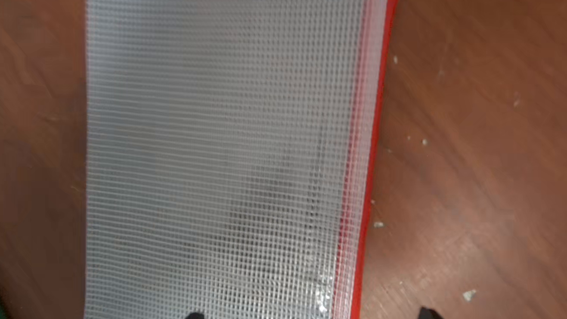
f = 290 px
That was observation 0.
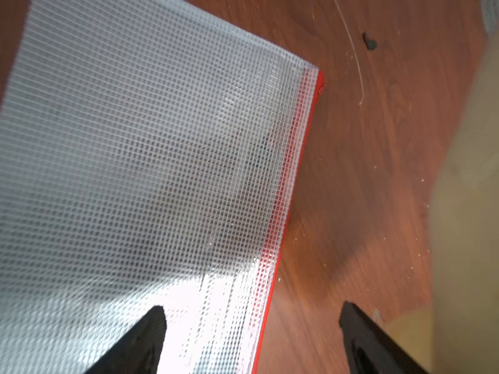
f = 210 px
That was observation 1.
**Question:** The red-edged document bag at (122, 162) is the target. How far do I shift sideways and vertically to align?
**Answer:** Left by 8.1 centimetres; up by 4.5 centimetres

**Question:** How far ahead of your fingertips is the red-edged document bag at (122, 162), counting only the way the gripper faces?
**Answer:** Roughly 5.7 centimetres

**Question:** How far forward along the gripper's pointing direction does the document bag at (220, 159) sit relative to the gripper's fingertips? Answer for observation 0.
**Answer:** Roughly 9.1 centimetres

